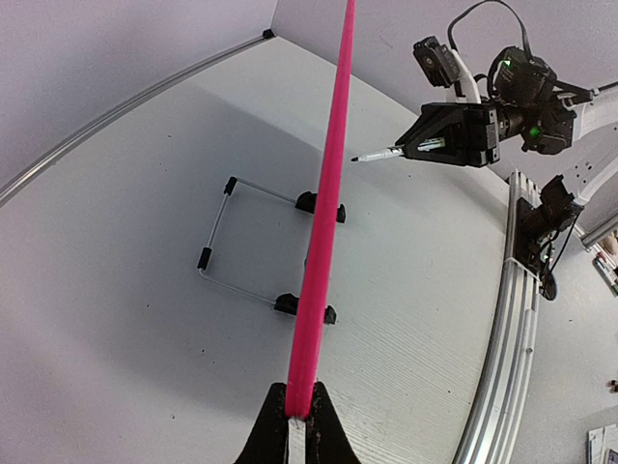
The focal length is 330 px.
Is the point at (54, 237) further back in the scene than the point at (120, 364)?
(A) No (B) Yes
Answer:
(B)
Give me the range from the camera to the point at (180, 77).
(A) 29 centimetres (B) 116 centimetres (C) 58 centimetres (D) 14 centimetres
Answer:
(C)
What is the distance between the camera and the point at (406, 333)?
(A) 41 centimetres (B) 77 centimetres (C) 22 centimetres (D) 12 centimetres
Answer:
(A)
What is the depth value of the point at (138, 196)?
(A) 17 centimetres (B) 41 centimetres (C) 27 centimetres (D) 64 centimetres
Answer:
(B)
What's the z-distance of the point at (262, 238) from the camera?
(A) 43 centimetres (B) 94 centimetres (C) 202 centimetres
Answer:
(A)
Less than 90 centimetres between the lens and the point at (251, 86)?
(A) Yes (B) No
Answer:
(A)
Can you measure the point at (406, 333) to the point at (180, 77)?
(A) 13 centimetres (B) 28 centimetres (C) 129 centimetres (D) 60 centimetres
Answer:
(D)
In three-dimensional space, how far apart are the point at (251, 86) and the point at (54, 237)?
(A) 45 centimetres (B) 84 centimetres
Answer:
(A)
